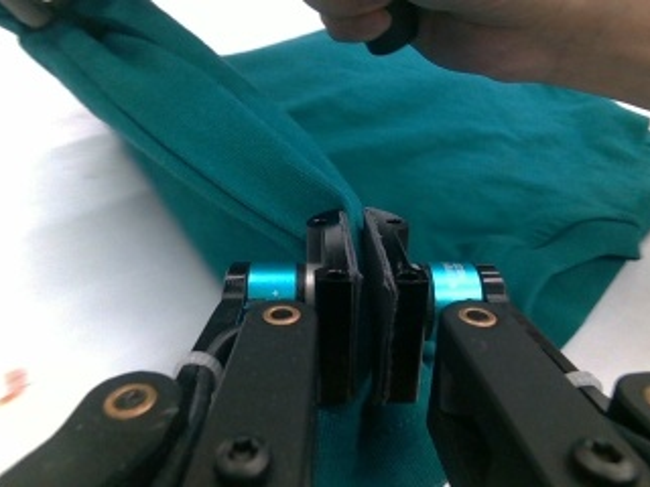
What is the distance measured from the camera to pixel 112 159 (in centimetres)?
19.6

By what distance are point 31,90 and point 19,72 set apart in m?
0.019

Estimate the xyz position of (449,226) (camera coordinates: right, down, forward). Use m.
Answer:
(0.056, -0.008, 0.201)

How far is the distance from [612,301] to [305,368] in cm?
18.5

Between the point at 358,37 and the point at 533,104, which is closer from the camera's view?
the point at 358,37

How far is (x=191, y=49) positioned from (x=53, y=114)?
12.0 centimetres

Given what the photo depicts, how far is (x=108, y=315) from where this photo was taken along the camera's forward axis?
149mm

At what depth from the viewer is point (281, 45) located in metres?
0.286

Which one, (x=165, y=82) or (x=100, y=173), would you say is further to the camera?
(x=100, y=173)

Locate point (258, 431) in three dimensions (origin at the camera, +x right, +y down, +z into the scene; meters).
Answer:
(-0.007, 0.021, 0.050)

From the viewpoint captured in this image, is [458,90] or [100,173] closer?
[100,173]

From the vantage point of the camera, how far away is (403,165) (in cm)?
22.3

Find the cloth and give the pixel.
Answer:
(451,161)

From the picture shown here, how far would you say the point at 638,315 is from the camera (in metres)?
0.191

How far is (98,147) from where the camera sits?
0.654 feet

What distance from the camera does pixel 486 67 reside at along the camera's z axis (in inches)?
7.24

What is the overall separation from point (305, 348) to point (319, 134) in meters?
0.182

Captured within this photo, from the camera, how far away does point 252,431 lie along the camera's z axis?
0.163 ft
